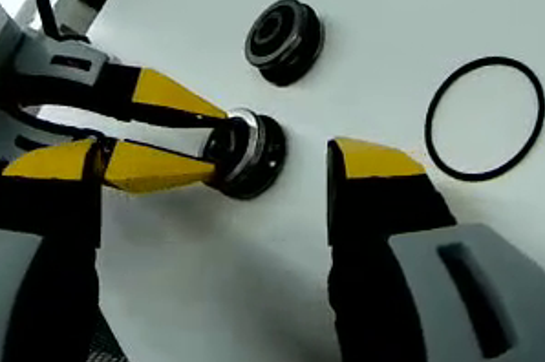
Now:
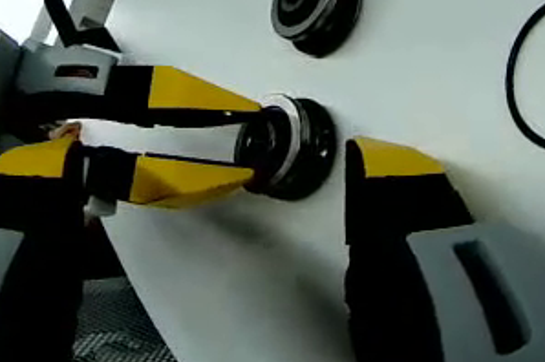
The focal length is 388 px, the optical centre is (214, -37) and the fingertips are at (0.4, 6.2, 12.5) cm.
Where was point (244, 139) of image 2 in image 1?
[209, 141]
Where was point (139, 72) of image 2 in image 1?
[128, 71]
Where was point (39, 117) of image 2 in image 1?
[28, 97]
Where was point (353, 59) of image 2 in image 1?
[309, 91]
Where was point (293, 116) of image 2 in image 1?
[253, 127]
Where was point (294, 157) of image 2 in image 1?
[247, 162]
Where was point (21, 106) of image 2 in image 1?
[13, 84]
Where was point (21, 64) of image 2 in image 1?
[20, 47]
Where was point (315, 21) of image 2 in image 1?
[281, 54]
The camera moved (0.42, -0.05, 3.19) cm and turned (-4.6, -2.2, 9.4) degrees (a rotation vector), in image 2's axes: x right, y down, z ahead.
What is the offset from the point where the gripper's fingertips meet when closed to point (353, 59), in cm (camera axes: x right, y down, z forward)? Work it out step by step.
Same point in image 1: (309, 91)
Lens distortion: large, but it mostly cancels out here
Corrected for the turn = (309, 91) rotated by (4.6, 2.2, -9.4) degrees = (340, 41)
Shift in y = 41 - 59 = -18 px
Pixels from centre = 41 - (-37) = 78 px
Depth = (focal length · move down - pixels from centre · move ahead) / shift = (388 · (-0.05) - 78 · 3.19) / (-18) = (-19.4 - 248.82) / (-18) = -268.22 / (-18) = 14.9 cm
Right of the camera ≈ 5.8 cm
Down from the camera ≈ 4.0 cm
Offset = (right, down, depth) - fingertips = (5.8, 4.0, 14.9) - (0.4, 6.2, 12.5) = (5.4, -2.2, 2.4) cm
Between the fingers? no
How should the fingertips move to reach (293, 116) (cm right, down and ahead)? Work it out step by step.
Same point in image 1: (253, 127)
Lens distortion: large, but it mostly cancels out here
Corrected for the turn = (253, 127) rotated by (4.6, 2.2, -9.4) degrees = (290, 83)
Shift in y = 83 - 116 = -33 px
Pixels from centre = 83 - (-37) = 120 px
Depth = (focal length · move down - pixels from centre · move ahead) / shift = (388 · (-0.05) - 120 · 3.19) / (-33) = (-19.4 - 382.8) / (-33) = -402.2 / (-33) = 12.2 cm
Right of the camera ≈ 2.7 cm
Down from the camera ≈ 5.2 cm
Offset = (right, down, depth) - fingertips = (2.7, 5.2, 12.2) - (0.4, 6.2, 12.5) = (2.3, -1.0, -0.3) cm
Between the fingers? maybe
